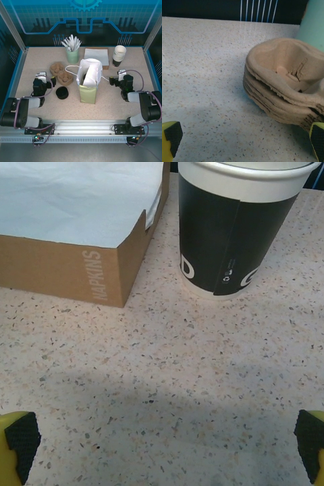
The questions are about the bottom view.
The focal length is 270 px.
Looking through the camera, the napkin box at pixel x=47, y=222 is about twenty-one centimetres away.
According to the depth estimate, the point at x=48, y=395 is seventeen centimetres from the camera.
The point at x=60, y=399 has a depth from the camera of seventeen centimetres.
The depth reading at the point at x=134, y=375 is eighteen centimetres.
